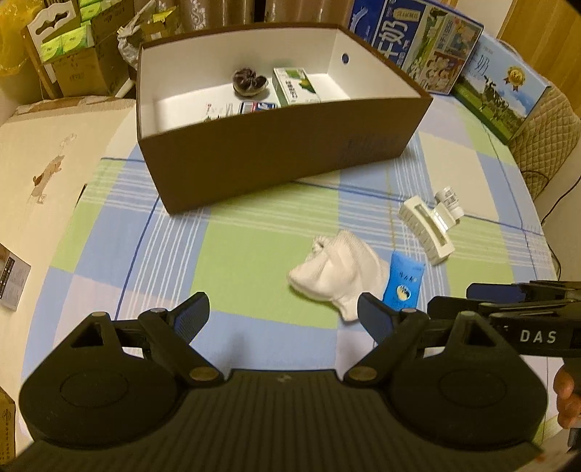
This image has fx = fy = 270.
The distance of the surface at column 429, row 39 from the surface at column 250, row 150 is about 447 mm.
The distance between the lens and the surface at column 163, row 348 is 71 mm.
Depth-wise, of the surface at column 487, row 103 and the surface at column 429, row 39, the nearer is the surface at column 429, row 39.
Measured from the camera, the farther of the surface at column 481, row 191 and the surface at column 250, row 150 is the surface at column 481, row 191.
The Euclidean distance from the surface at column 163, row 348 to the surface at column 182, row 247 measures 220 mm.
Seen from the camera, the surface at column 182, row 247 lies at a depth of 278 mm.
